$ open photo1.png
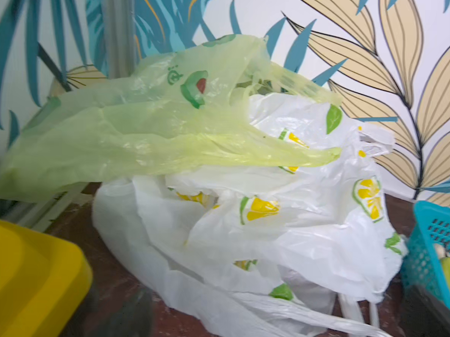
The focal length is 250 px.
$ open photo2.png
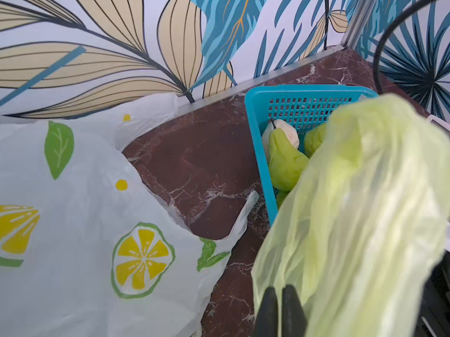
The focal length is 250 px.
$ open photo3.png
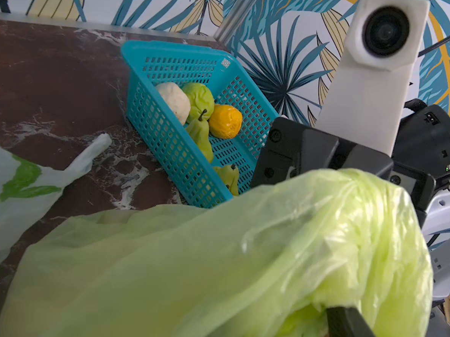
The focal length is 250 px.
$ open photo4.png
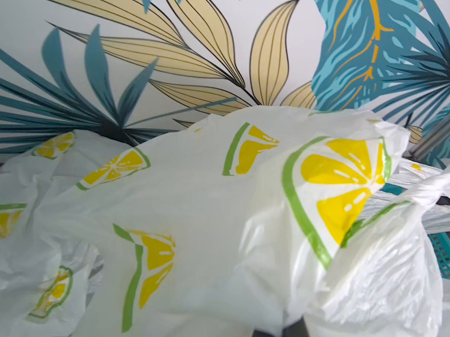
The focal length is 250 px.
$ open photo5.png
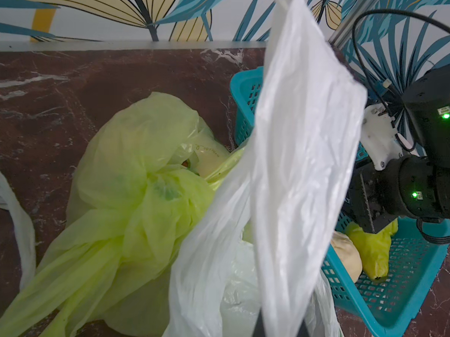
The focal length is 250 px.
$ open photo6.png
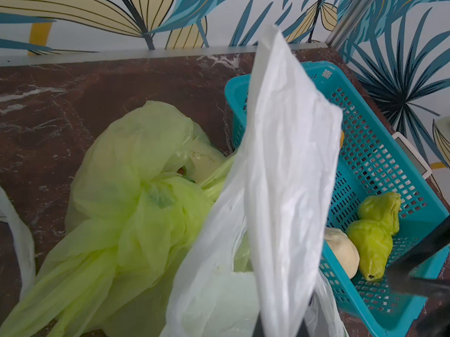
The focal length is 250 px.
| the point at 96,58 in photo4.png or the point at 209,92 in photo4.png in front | the point at 96,58 in photo4.png |
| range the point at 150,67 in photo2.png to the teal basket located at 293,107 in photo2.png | 255 mm |
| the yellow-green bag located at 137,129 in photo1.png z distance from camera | 282 mm |
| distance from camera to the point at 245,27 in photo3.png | 798 mm |
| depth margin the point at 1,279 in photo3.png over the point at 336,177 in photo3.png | 196 mm |
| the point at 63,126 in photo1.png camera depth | 282 mm |
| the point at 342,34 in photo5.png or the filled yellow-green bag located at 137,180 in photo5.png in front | the filled yellow-green bag located at 137,180 in photo5.png |
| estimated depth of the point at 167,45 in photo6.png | 501 mm |
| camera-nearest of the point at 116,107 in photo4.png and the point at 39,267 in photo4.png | the point at 39,267 in photo4.png |
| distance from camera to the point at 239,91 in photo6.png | 352 mm |
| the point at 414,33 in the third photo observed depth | 101 mm |
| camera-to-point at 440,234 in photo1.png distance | 352 mm |
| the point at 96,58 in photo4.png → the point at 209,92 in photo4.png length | 176 mm |
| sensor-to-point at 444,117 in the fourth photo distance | 665 mm |
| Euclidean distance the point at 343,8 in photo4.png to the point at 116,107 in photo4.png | 424 mm |
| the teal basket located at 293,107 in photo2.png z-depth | 448 mm |
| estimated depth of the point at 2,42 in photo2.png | 344 mm |
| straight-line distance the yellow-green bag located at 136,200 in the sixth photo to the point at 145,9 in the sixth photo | 342 mm |
